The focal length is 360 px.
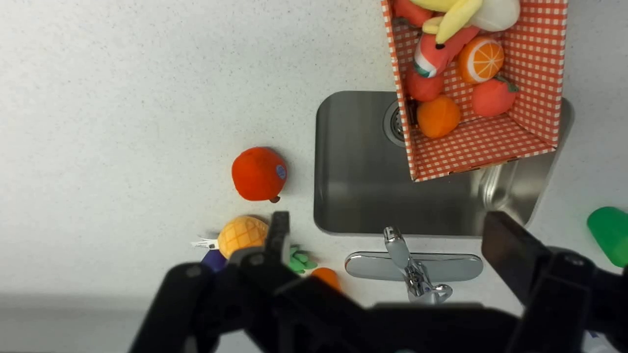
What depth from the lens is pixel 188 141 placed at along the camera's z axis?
563 mm

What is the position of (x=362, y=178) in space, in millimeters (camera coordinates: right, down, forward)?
(77, 1, 594)

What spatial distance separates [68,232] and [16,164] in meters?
0.15

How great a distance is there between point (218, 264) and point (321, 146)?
10.82 inches

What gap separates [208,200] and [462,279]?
502mm

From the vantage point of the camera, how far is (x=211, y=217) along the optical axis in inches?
25.25

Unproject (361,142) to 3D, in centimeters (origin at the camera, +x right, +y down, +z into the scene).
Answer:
(7.3, -5.4, 56.2)

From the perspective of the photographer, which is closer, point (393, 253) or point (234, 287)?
point (234, 287)

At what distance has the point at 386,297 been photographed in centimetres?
74.4

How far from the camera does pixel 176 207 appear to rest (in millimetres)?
630

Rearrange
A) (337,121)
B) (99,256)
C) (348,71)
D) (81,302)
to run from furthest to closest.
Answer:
(81,302)
(99,256)
(337,121)
(348,71)

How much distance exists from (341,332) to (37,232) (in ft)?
2.56

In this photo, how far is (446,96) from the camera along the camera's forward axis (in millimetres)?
471

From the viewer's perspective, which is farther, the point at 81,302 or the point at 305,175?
the point at 81,302

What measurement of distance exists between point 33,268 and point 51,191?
0.22 metres

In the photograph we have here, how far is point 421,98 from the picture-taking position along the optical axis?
0.47 metres

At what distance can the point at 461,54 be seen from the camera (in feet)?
1.46

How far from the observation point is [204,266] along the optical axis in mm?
111

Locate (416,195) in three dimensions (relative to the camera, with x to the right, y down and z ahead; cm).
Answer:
(17.0, 3.0, 60.7)

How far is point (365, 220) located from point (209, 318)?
0.54 m

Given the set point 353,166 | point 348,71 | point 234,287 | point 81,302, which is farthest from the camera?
point 81,302

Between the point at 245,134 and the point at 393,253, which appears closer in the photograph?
the point at 393,253

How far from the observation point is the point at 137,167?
588mm
